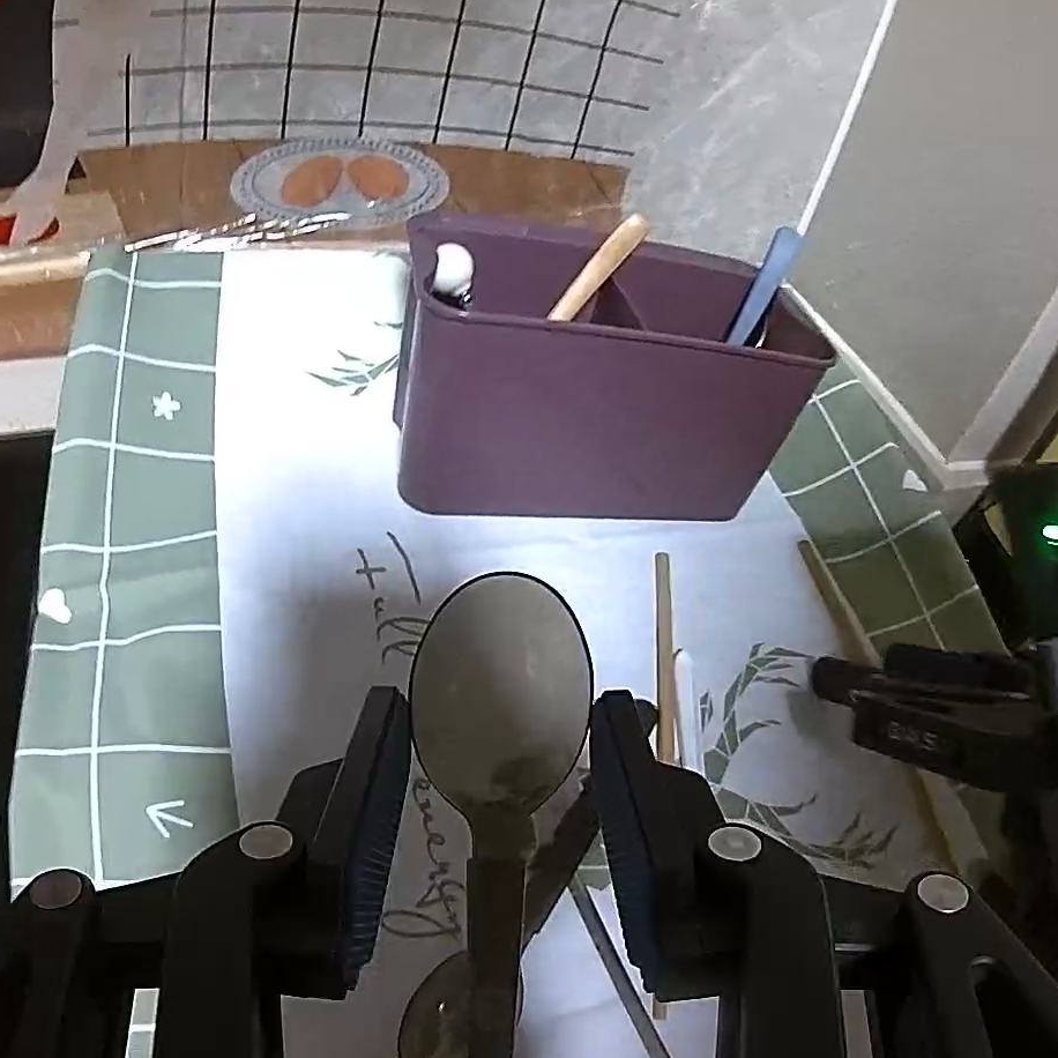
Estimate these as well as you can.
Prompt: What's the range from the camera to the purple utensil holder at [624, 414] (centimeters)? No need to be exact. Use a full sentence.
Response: The purple utensil holder at [624, 414] has a depth from the camera of 29 centimeters.

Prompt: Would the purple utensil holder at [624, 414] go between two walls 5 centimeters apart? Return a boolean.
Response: False

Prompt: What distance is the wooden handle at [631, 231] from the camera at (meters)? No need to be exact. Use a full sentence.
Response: From the lens, the wooden handle at [631, 231] is about 0.30 meters away.

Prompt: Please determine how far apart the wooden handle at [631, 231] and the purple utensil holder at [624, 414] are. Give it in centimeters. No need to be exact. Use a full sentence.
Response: In the real scene, the wooden handle at [631, 231] and the purple utensil holder at [624, 414] are separated by 9 centimeters, point to point.

